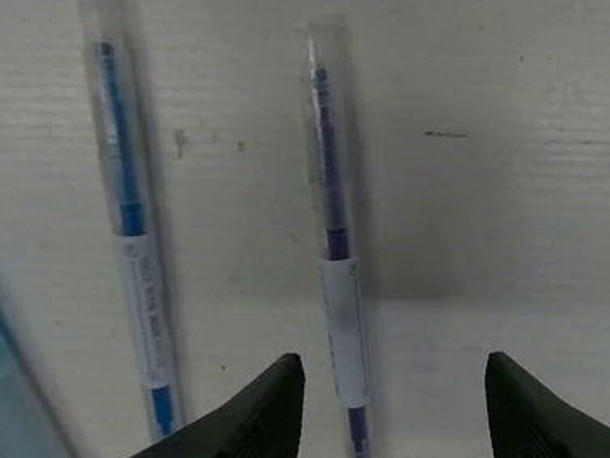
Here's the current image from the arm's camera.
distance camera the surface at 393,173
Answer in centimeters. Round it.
15 cm.
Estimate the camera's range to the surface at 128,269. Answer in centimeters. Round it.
17 cm.
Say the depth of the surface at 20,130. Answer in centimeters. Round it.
16 cm.
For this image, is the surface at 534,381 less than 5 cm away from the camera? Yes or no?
No.
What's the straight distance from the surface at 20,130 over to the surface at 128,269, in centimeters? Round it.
4 cm.
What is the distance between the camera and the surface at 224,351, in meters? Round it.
0.18 m.
